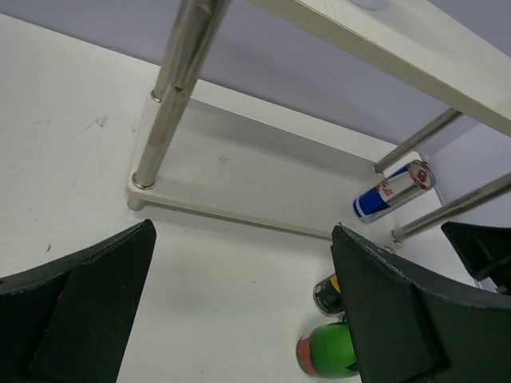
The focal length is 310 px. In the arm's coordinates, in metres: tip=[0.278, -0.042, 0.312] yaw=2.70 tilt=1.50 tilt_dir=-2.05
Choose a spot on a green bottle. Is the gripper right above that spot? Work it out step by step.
Green bottle: at (325, 354)
Spot straight below the gripper: (135, 336)
Offset right in the picture ≈ 0.230 m
Offset up in the picture ≈ -0.011 m
Picture right, in the arm's axes = (cos(yaw), sin(yaw)) = (cos(2.70), sin(2.70)) = (-0.904, 0.427)
Picture up, in the arm's axes = (-sin(yaw), cos(yaw)) = (-0.427, -0.904)
Move = offset right × picture right + offset up × picture up = 0.230 × (-0.904, 0.427) + (-0.011) × (-0.427, -0.904) = (-0.203, 0.108) m
New position = tip + move = (0.278, -0.042) + (-0.203, 0.108) = (0.075, 0.066) m
Distance to move = √((-0.203)² + 0.108²) = 0.230 m
Lined up (within 0.02 m)? 0.230 ≥ 0.02, so no
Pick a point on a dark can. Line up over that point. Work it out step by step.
Dark can: at (327, 290)
Spot straight below the gripper: (135, 336)
Offset right in the picture ≈ 0.266 m
Offset up in the picture ≈ 0.084 m
Picture right, in the arm's axes = (cos(yaw), sin(yaw)) = (cos(2.70), sin(2.70)) = (-0.904, 0.427)
Picture up, in the arm's axes = (-sin(yaw), cos(yaw)) = (-0.427, -0.904)
Move = offset right × picture right + offset up × picture up = 0.266 × (-0.904, 0.427) + 0.084 × (-0.427, -0.904) = (-0.276, 0.038) m
New position = tip + move = (0.278, -0.042) + (-0.276, 0.038) = (0.002, -0.004) m
Distance to move = √((-0.276)² + 0.038²) = 0.279 m
Lined up before moving (within 0.02 m)? 0.279 ≥ 0.02, so no
